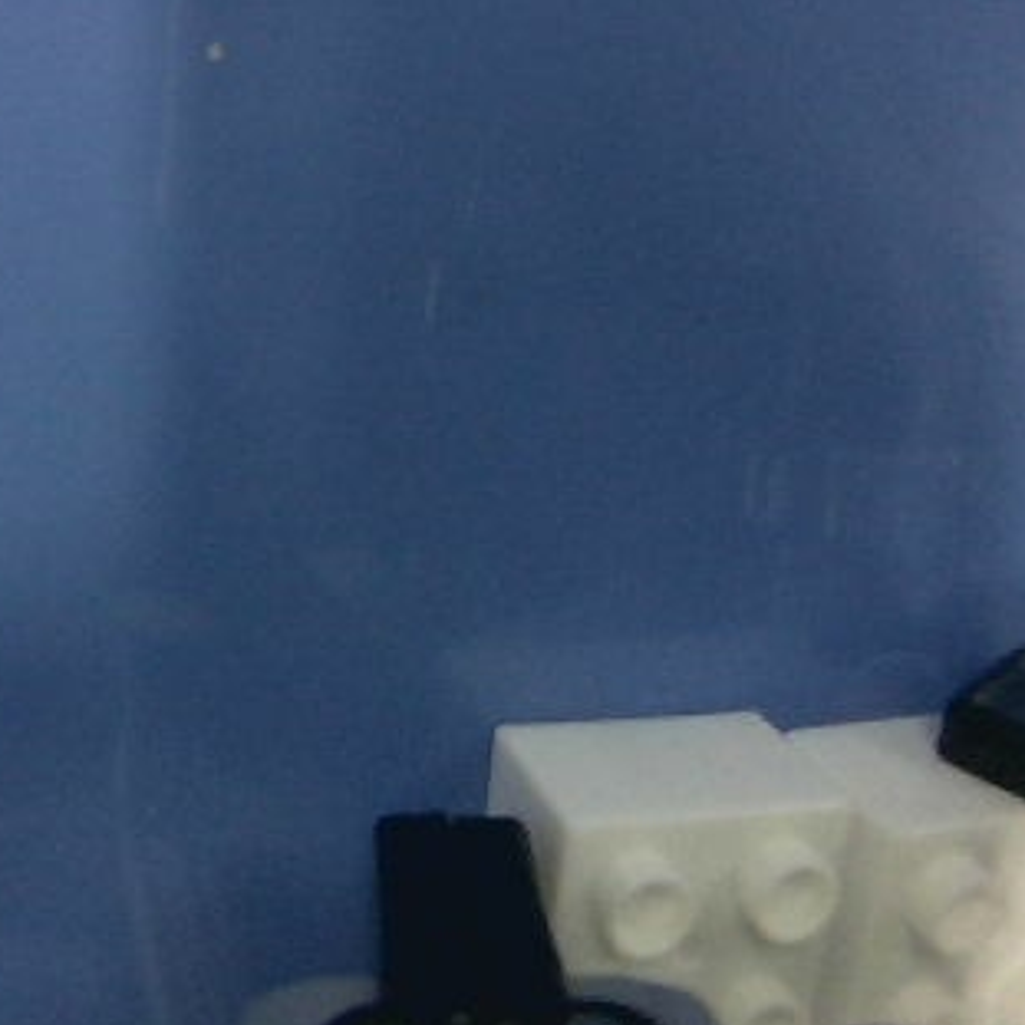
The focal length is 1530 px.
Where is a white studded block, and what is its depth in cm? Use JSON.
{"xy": [690, 845], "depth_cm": 15.2}
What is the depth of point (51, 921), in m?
0.161
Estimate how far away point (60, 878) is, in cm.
16.0
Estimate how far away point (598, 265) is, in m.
0.157
